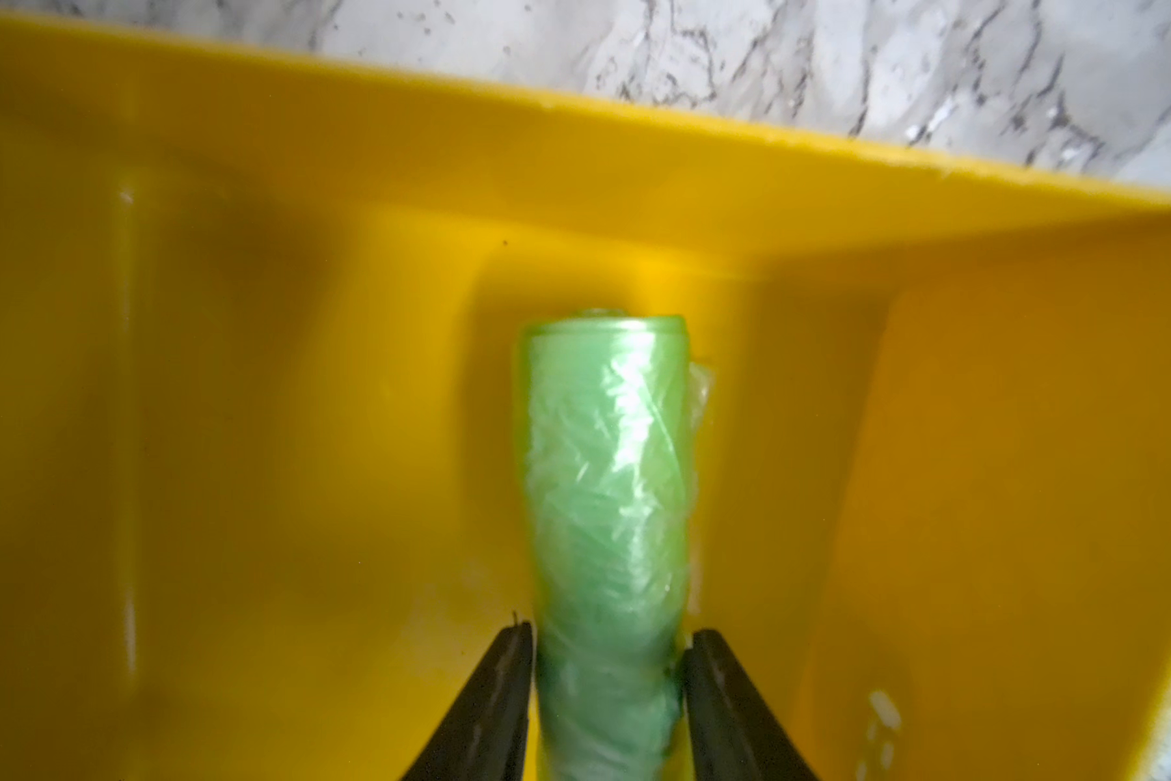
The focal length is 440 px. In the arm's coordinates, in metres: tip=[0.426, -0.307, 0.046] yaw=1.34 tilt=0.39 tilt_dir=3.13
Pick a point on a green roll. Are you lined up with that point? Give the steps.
Green roll: at (617, 632)
Where the gripper would land: (604, 645)
Offset right in the image ≈ 0.004 m
Offset up in the image ≈ 0.014 m
Image right, in the arm's axes = (cos(yaw), sin(yaw)) = (cos(1.34), sin(1.34)) = (0.229, 0.973)
Image up, in the arm's axes = (-sin(yaw), cos(yaw)) = (-0.973, 0.229)
Move = offset right · image right + offset up · image up = 0.004 · (0.229, 0.973) + 0.014 · (-0.973, 0.229) = (-0.013, 0.007) m
Target = tip + move = (0.426, -0.307) + (-0.013, 0.007) = (0.413, -0.300) m
Length of the move = √((-0.013)² + 0.007²) = 0.015 m
Lined up (within 0.02 m)? 0.015 < 0.02, so yes
